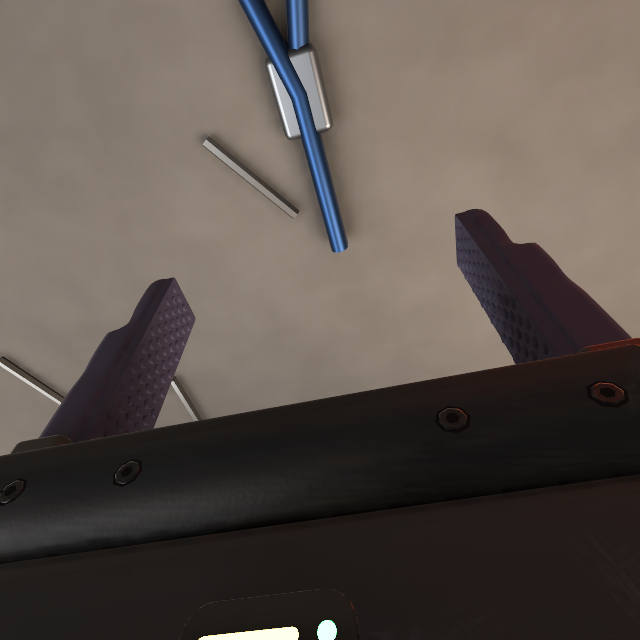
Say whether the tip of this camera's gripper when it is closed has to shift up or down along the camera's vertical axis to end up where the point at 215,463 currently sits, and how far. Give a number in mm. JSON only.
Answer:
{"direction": "down", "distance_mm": 40}

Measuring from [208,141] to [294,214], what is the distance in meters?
0.092

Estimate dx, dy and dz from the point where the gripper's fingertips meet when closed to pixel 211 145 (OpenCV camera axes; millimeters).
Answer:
(-86, -124, 185)

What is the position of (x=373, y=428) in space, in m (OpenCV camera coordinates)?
(0.008, 0.016, 0.061)

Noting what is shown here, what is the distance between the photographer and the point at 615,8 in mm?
295

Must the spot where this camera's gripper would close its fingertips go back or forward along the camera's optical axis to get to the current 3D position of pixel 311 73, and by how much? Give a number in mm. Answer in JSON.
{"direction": "forward", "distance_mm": 147}

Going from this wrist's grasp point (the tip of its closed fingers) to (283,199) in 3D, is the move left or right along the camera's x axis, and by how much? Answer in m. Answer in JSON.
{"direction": "left", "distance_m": 0.031}

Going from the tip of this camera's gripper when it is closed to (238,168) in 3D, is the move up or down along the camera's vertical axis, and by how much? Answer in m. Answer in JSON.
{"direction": "up", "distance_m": 0.109}

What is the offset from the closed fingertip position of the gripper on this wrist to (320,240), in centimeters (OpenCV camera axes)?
(0.2, -5.8, 24.6)

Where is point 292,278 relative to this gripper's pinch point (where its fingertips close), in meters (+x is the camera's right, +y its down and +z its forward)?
(-0.026, -0.024, 0.270)

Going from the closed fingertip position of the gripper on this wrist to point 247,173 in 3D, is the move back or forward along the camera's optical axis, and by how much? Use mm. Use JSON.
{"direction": "forward", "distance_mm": 198}

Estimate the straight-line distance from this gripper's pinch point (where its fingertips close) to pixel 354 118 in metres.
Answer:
0.235

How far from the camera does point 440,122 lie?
1.107 feet

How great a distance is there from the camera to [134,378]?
11.5cm

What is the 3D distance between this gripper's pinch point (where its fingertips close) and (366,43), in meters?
0.243

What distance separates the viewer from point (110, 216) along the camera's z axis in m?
0.379

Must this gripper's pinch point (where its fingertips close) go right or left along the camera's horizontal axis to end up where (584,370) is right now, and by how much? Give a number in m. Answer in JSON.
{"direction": "right", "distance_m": 0.040}

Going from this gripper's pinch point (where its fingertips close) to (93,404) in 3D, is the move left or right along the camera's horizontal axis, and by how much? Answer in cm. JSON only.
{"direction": "left", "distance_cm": 5.4}
